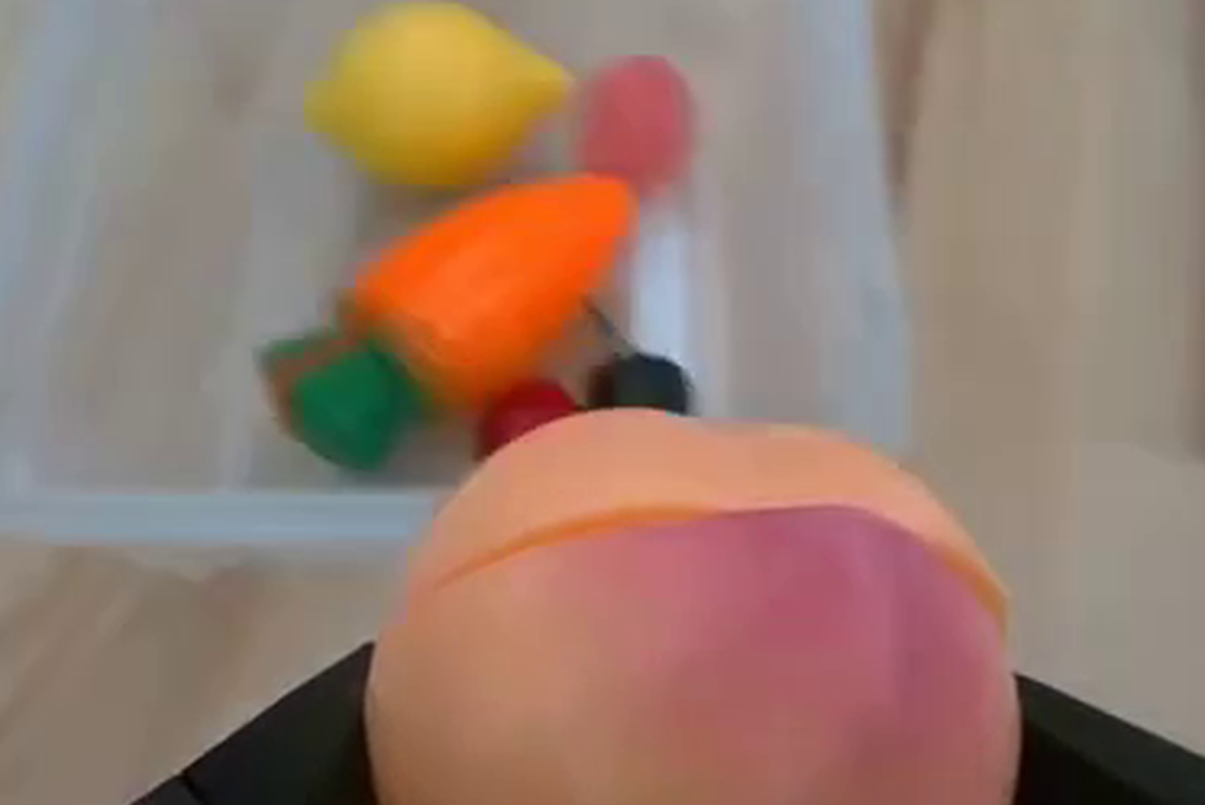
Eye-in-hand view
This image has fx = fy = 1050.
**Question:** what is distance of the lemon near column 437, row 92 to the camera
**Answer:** 24.1 cm from the camera.

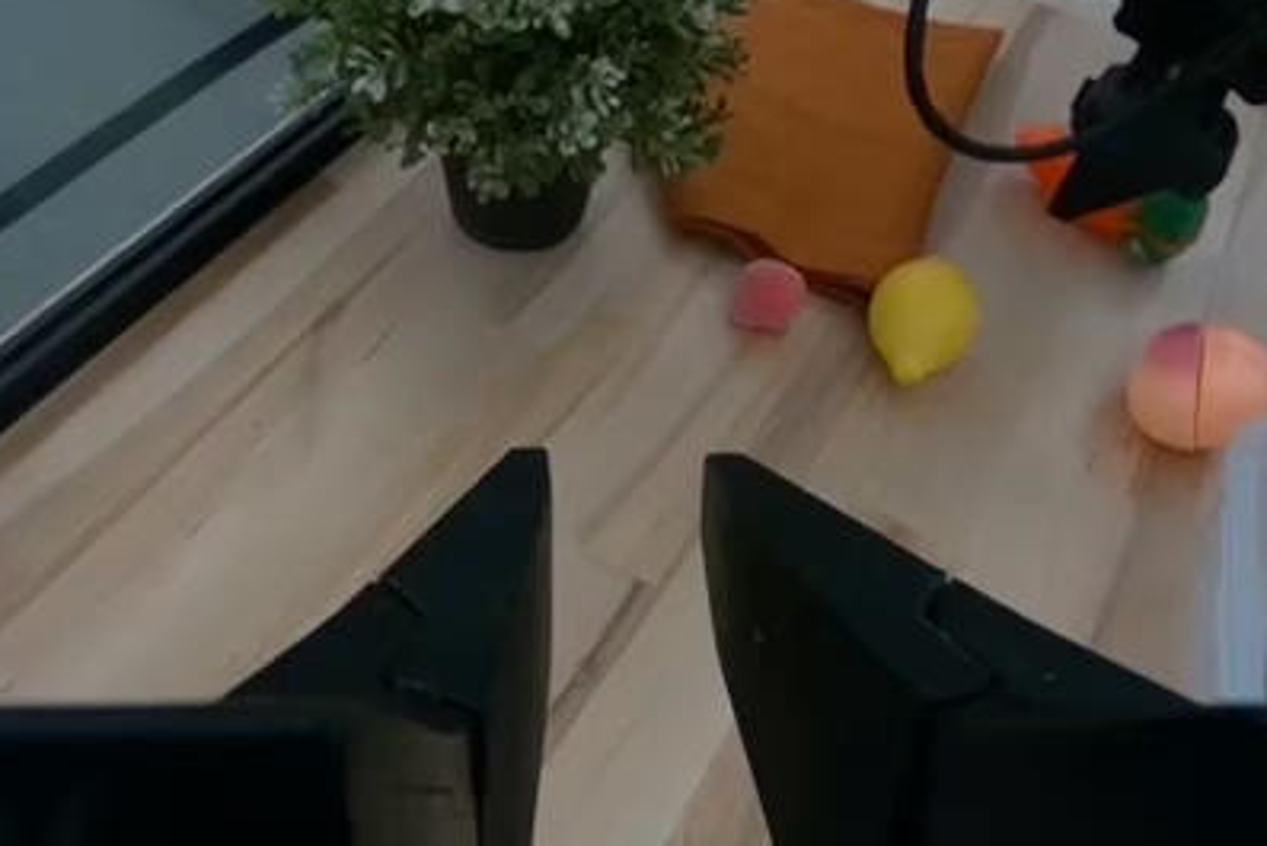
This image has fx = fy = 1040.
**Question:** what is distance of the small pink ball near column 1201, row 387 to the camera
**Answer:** 40.0 cm from the camera.

